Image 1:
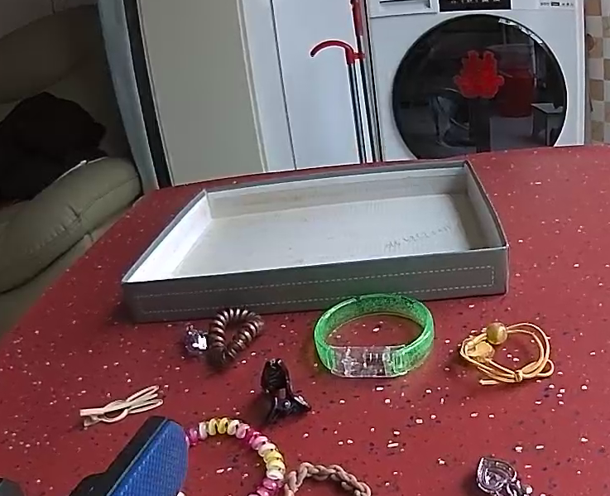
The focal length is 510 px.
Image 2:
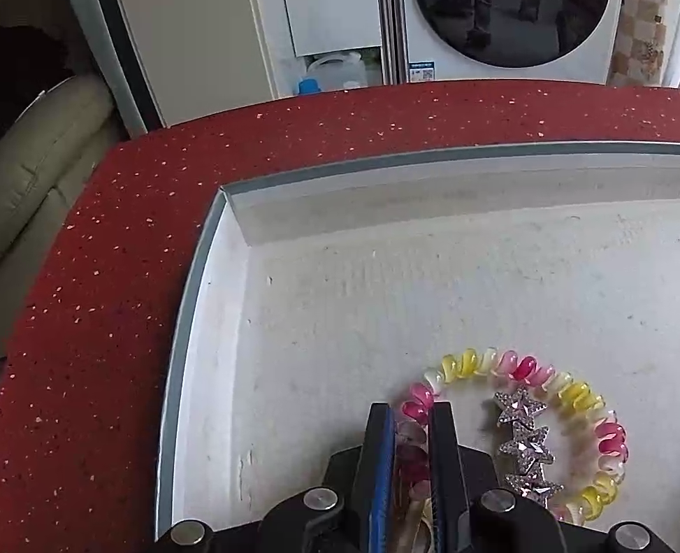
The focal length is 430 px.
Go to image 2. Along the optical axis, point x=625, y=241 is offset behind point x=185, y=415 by 4 cm.
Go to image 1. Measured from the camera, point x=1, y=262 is 103 cm away.
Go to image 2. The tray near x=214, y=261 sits 16 cm from the camera.
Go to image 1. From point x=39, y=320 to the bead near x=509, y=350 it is 41 cm.
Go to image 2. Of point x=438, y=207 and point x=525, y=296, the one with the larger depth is point x=438, y=207.
